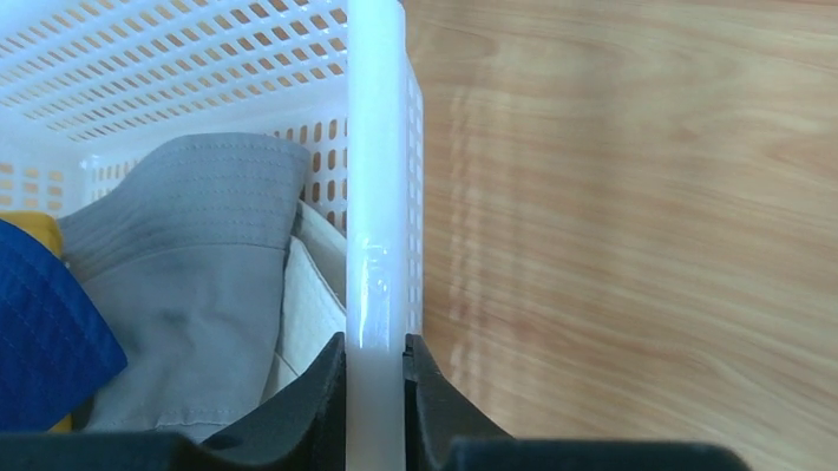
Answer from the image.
[request] Should a rope on the basket at column 60, row 83 be pulled rightwards to centre it in the frame?
A: no
B: yes
[reply] B
[request] On which side should I place a label so it stays clear of the basket at column 60, row 83, left or right?
A: right
B: left
[reply] A
